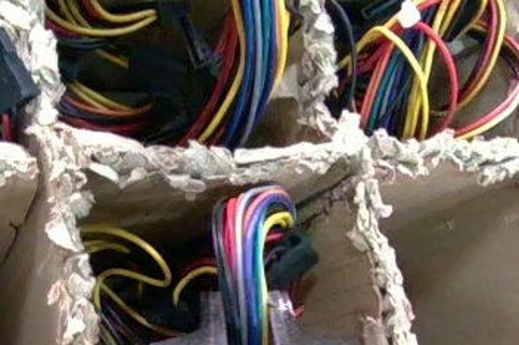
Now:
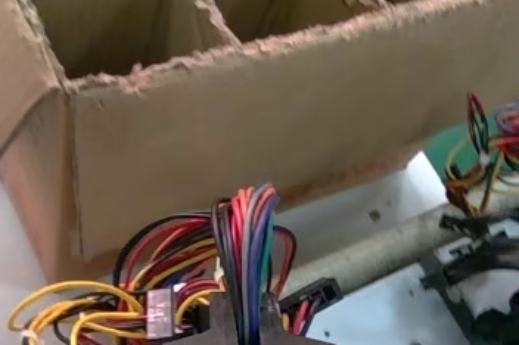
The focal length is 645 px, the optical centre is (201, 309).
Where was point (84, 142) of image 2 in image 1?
out of view
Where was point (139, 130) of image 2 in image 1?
out of view
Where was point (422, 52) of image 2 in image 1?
out of view
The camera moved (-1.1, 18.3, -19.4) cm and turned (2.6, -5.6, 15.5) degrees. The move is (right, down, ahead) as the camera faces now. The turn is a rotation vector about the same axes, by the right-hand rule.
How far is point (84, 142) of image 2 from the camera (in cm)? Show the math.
In image 1: out of view, so can't triangulate
Depth by eye ~ 30.1 cm
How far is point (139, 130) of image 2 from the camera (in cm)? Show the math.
In image 1: out of view, so can't triangulate
Depth by eye ~ 31.2 cm
